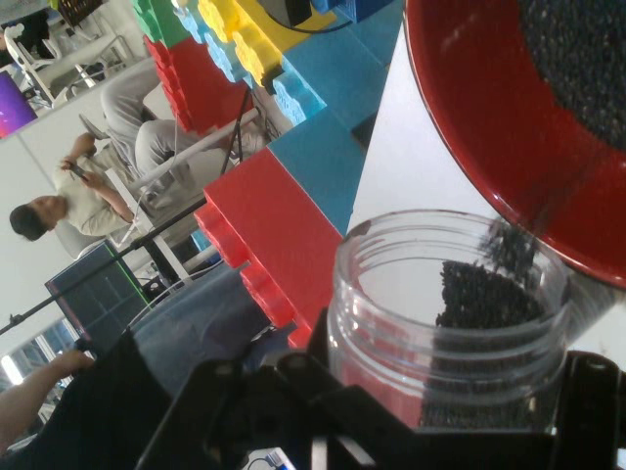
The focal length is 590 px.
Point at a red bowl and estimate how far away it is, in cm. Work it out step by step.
Location: (555, 180)
Endpoints: (469, 177), (563, 109)
Size in the image = √((563 − 469)² + (177 − 109)²) = 116 px
Physical size ≈ 4.8 cm
Distance = focal length × physical size ÷ size in the image = 590 × 4.8 ÷ 116 = 24.4 cm
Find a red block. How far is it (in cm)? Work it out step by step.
Location: (261, 220)
Endpoints: (242, 276), (323, 215)
Size in the image = √((323 − 242)² + (276 − 215)²) = 101 px
Physical size ≈ 18.1 cm
Distance = focal length × physical size ÷ size in the image = 590 × 18.1 ÷ 101 = 105.7 cm
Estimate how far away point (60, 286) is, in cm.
246.5
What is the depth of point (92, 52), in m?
4.35
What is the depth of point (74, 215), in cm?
284.6
